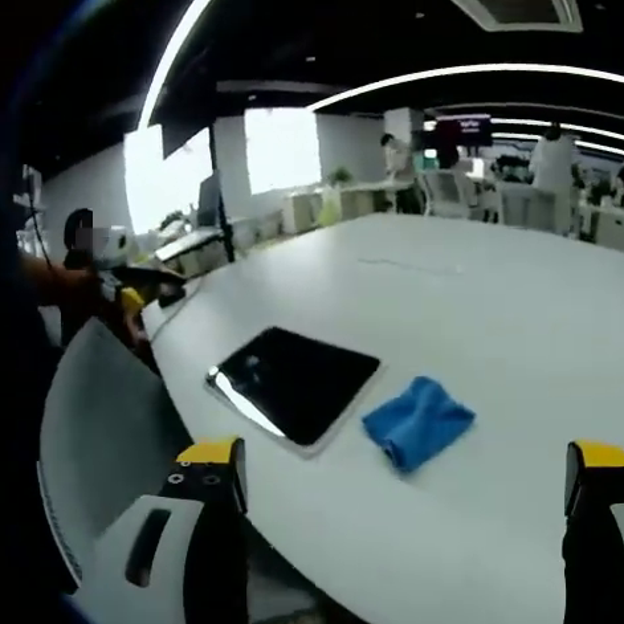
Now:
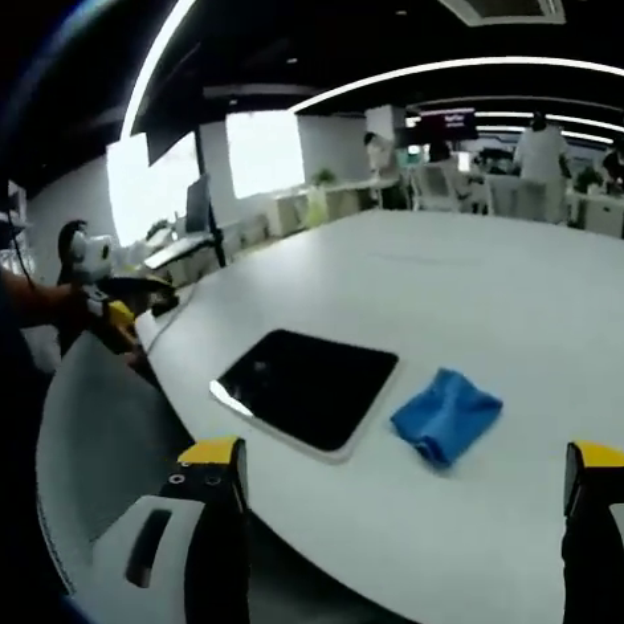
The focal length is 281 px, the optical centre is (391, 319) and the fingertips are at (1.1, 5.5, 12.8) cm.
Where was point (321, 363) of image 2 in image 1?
[308, 362]
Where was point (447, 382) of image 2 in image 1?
[421, 389]
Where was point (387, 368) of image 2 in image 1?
[368, 372]
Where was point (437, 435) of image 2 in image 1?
[401, 440]
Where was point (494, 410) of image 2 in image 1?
[466, 420]
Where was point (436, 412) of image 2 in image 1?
[406, 417]
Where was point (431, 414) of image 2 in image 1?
[401, 418]
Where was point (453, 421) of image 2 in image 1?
[420, 427]
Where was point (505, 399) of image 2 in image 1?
[478, 411]
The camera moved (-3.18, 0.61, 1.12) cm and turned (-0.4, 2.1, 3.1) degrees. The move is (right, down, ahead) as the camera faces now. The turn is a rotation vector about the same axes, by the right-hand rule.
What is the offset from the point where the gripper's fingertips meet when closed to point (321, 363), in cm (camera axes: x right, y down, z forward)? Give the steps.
Same point in image 1: (308, 362)
Lens distortion: small
With the camera's turn undone = (308, 362) rotated by (0.4, -2.1, -3.1) degrees = (299, 365)
Shift in x = 299 - 321 = -22 px
Pixels from centre = 299 - 391 = -92 px
Depth = (focal length * move right - pixels from centre * move ahead) / shift = (281 * (-3.18) - (-92) * 1.12) / (-22) = (-893.58 - (-103.04)) / (-22) = -790.54 / (-22) = 35.9 cm
Right of the camera: about -9.3 cm
Down from the camera: about 5.9 cm
From the fingertips = (right, down, depth) - fingertips = (-9.3, 5.9, 35.9) - (1.1, 5.5, 12.8) = (-10.4, 0.4, 23.1) cm
Would the fingertips close on that exact spot? no
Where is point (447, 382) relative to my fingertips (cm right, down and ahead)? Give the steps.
Same point in image 1: (421, 389)
Lens distortion: small
With the camera's turn undone = (421, 389) rotated by (0.4, -2.1, -3.1) degrees = (414, 385)
Shift in x = 414 - 447 = -33 px
Pixels from centre = 414 - 391 = 23 px
Depth = (focal length * move right - pixels from centre * move ahead) / shift = (281 * (-3.18) - 23 * 1.12) / (-33) = (-893.58 - 25.76) / (-33) = -919.34 / (-33) = 27.9 cm
Right of the camera: about 5.7 cm
Down from the camera: about 6.5 cm
From the fingertips = (right, down, depth) - fingertips = (5.7, 6.5, 27.9) - (1.1, 5.5, 12.8) = (4.6, 1.0, 15.1) cm
Would the fingertips close on that exact spot? no
